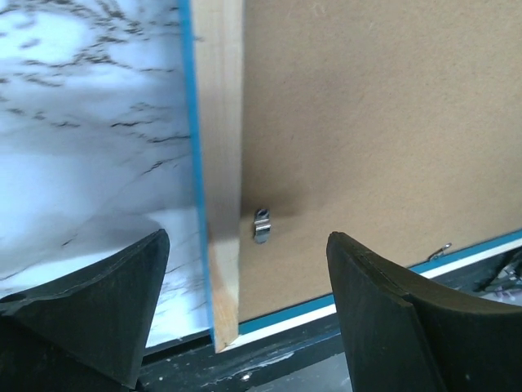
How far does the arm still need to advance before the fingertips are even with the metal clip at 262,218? approx. 2.1 centimeters
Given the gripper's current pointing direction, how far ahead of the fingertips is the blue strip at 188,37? approx. 2.1 centimeters
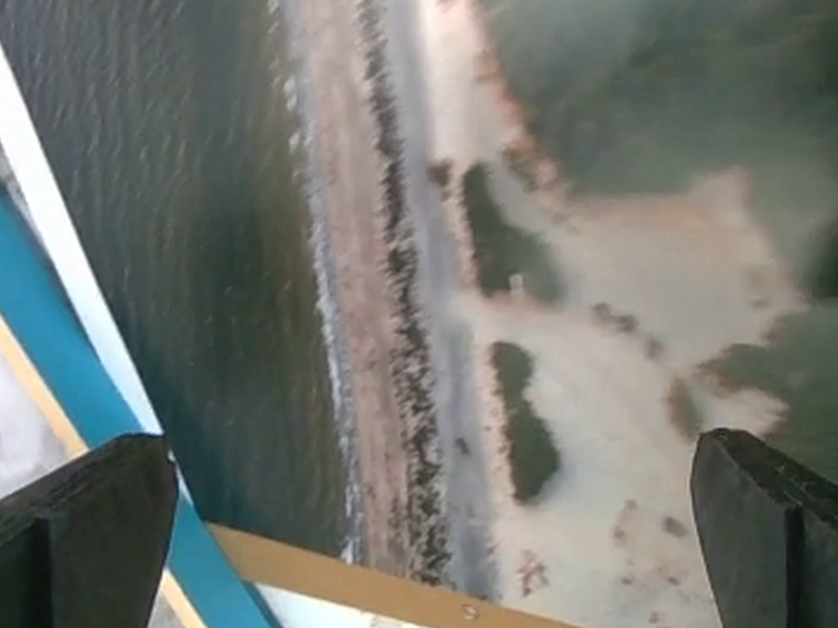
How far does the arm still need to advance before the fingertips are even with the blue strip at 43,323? approx. 11.7 centimeters
